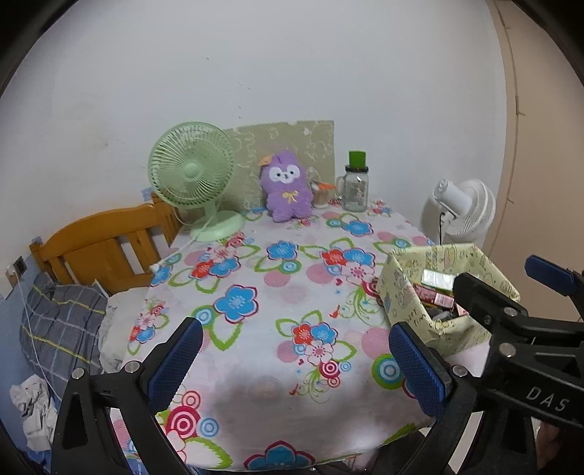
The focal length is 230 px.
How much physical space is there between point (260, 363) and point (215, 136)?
46.0 centimetres

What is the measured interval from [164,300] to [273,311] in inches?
9.16

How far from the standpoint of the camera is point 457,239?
0.735 m

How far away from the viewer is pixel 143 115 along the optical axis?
490 millimetres

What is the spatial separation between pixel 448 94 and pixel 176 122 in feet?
3.468

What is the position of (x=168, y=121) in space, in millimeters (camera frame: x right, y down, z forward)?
(-396, -420, 529)

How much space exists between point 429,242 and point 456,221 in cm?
38.5

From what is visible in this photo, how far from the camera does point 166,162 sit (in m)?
0.416

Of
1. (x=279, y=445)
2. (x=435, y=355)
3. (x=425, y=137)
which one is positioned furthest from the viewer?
(x=425, y=137)

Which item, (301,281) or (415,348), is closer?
(415,348)

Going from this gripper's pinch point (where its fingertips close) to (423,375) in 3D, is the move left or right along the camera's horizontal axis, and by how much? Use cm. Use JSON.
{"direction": "right", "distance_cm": 5.1}

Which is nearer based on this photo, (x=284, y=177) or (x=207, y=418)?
(x=207, y=418)

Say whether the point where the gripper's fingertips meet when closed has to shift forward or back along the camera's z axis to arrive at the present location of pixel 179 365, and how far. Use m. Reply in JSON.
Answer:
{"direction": "back", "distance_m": 0.050}

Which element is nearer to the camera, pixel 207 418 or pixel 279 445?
pixel 279 445

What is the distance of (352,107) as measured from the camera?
616mm

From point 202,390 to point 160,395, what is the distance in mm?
242

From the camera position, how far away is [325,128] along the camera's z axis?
649 mm

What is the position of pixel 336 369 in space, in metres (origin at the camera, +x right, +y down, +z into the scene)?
(0.056, 0.155, 0.273)

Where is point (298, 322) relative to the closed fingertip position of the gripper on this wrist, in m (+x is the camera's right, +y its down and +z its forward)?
(0.007, 0.072, 0.217)

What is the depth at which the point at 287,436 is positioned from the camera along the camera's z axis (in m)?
0.200

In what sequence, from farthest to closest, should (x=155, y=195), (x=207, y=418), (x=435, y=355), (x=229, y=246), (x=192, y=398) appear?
(x=155, y=195) > (x=229, y=246) > (x=192, y=398) > (x=207, y=418) > (x=435, y=355)

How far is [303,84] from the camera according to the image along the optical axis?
21.78 inches

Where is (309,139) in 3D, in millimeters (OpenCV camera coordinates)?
(49, -377, 662)

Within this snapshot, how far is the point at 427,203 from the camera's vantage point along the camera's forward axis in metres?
0.869

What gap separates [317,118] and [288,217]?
13.51 inches

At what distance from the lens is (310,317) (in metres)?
0.355

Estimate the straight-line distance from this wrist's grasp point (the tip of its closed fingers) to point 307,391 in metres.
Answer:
0.184
